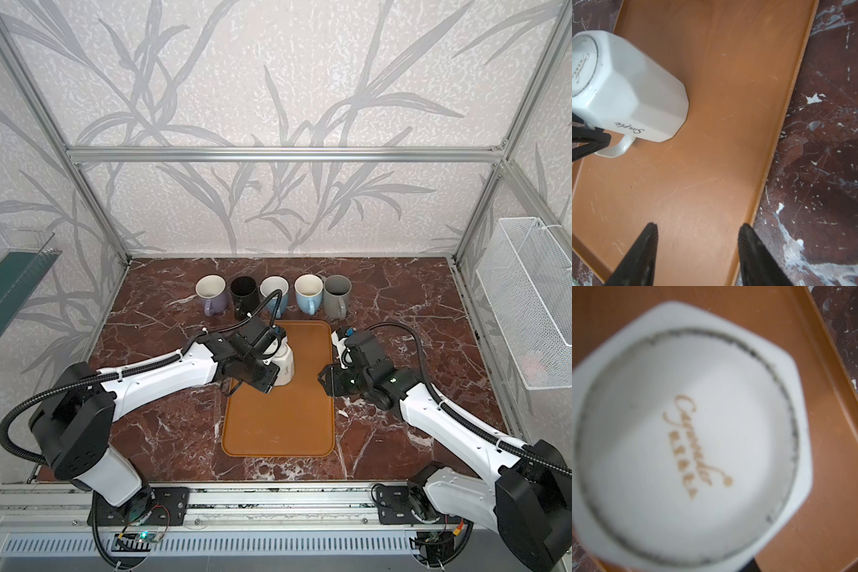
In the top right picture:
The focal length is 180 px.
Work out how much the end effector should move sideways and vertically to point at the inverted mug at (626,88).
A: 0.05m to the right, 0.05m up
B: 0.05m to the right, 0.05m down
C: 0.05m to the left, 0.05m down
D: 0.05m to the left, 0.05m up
D
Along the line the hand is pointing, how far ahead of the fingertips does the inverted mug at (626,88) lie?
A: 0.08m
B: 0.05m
A
